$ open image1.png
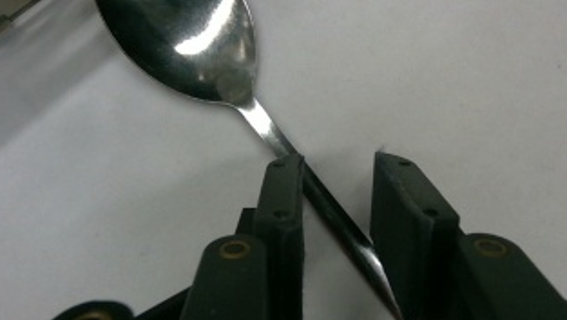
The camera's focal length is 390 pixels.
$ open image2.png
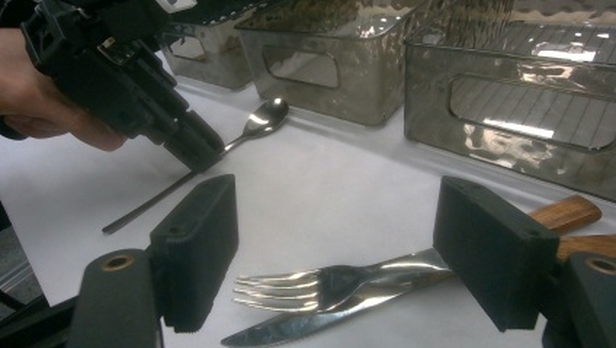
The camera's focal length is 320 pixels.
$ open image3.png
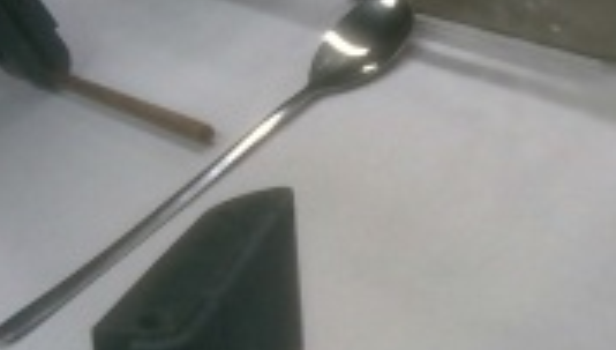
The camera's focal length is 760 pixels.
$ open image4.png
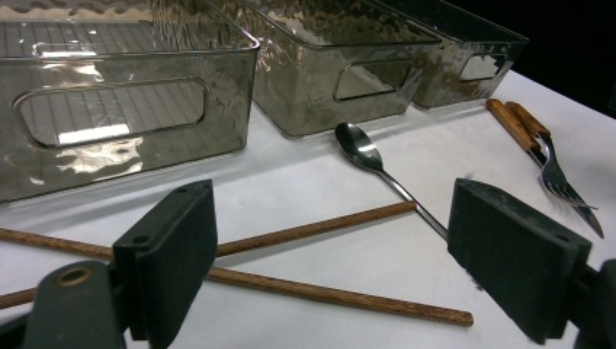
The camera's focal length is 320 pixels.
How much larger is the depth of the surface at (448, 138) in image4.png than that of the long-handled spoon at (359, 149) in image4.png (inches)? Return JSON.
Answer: {"result_in": 2.5}
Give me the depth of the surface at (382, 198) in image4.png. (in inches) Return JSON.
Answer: {"result_in": 8.9}
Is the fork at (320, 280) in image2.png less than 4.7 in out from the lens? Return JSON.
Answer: {"result": false}
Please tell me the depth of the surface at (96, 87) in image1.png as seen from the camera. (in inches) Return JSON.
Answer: {"result_in": 4.5}
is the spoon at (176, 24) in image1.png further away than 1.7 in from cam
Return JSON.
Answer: {"result": true}
